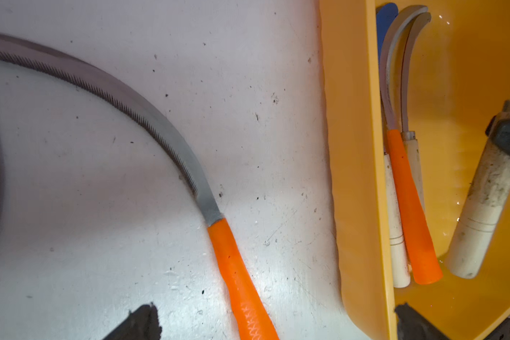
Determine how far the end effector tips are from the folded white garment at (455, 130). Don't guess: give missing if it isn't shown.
missing
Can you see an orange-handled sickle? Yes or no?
Yes
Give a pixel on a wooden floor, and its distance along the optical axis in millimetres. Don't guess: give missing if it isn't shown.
missing
